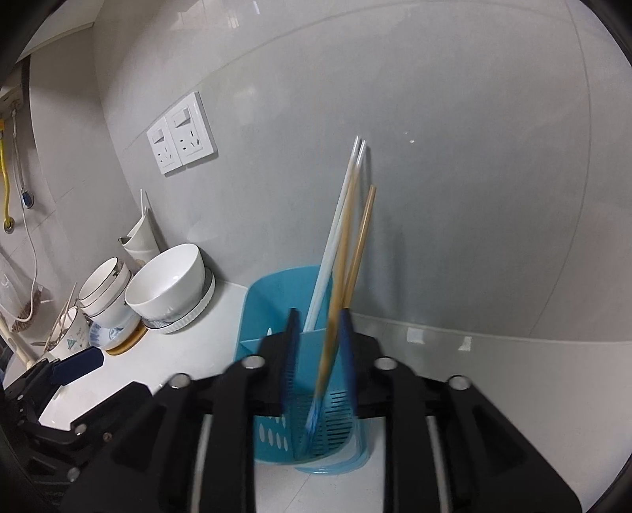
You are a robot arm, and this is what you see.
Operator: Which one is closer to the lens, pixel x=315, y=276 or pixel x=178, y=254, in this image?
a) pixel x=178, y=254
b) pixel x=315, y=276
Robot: b
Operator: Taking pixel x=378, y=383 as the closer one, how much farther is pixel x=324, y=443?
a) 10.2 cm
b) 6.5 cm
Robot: a
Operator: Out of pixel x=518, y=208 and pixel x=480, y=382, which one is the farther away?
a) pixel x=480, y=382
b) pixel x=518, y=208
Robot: a
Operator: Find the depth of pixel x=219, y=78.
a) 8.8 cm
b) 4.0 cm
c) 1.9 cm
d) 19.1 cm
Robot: d
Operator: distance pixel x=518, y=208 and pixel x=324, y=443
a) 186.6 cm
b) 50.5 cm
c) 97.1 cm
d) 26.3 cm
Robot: d
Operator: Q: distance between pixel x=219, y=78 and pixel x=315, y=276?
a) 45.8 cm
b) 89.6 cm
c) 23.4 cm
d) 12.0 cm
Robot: c
